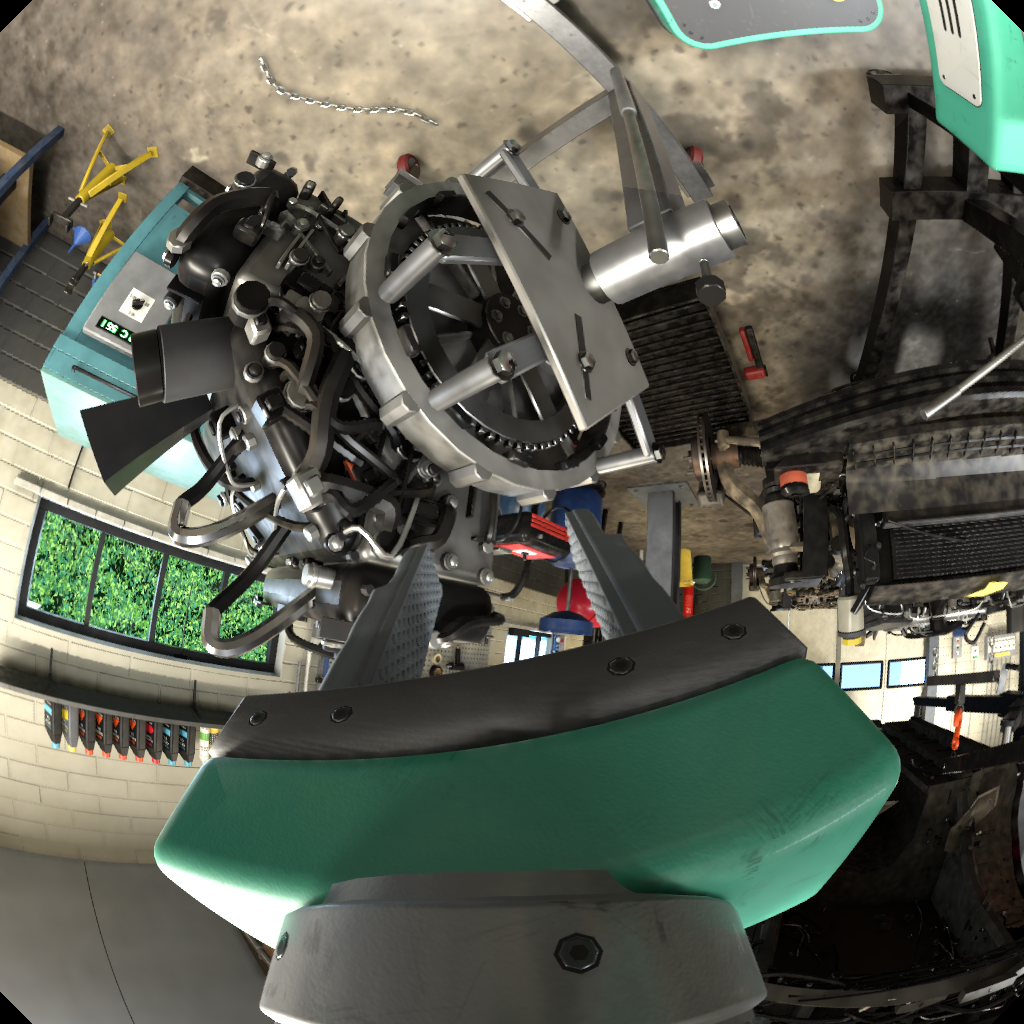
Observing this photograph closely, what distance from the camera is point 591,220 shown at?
1.107 m

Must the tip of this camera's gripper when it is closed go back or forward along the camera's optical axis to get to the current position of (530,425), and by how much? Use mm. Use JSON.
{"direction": "forward", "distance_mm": 340}

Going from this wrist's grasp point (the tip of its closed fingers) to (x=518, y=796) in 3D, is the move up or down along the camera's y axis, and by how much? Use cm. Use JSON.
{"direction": "down", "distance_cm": 1.7}

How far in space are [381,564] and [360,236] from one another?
1.147 ft

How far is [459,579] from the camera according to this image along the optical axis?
49.4cm

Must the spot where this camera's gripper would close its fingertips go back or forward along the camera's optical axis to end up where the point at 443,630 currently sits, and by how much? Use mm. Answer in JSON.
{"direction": "forward", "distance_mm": 272}

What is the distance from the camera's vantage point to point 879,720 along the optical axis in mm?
3109

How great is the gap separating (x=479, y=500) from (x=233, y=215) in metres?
0.460

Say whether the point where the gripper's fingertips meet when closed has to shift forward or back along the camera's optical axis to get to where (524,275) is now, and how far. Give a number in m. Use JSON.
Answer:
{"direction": "forward", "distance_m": 0.172}

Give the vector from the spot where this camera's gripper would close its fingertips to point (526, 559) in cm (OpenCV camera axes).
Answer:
(7.6, 21.7, 189.7)

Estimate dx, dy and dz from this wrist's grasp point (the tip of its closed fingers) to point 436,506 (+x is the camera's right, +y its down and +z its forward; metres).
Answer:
(-0.076, -0.024, 0.260)

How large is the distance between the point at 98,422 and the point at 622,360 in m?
0.651

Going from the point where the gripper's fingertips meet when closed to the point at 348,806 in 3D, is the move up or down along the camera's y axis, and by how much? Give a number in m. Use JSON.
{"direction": "down", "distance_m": 0.022}

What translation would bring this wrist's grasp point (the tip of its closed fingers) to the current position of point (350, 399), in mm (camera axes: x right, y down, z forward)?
(-170, -140, 239)

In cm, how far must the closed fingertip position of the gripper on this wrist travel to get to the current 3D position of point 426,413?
24.0

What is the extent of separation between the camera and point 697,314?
1.318 meters

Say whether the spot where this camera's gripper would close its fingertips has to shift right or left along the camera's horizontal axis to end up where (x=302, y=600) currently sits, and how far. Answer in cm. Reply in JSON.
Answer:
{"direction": "left", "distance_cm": 23.8}

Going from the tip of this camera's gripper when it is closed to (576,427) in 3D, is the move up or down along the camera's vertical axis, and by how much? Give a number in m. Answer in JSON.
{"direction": "up", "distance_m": 0.152}

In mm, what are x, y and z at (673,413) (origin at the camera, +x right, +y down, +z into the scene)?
(816, -498, 1993)

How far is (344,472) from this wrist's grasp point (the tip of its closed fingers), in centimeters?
28.7
